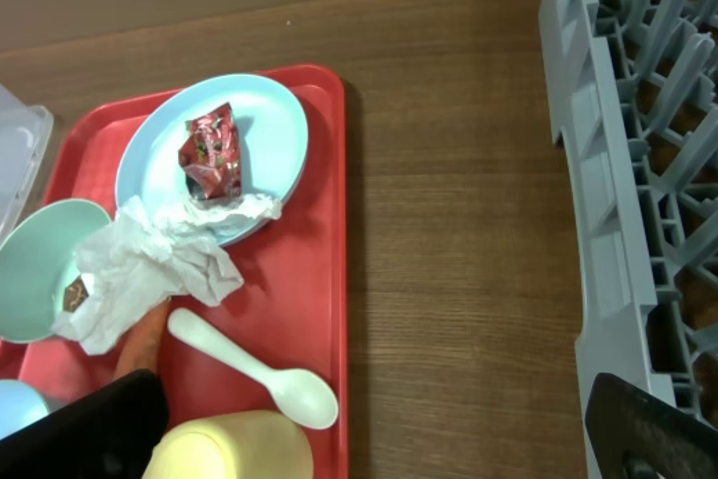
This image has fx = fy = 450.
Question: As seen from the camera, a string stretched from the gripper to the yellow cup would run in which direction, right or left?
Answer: left

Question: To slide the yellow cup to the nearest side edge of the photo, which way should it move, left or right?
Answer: left

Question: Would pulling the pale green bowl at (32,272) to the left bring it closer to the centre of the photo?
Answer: no

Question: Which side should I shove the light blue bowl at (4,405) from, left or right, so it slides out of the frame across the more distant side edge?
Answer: left

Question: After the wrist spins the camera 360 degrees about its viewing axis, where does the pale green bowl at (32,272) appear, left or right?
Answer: left

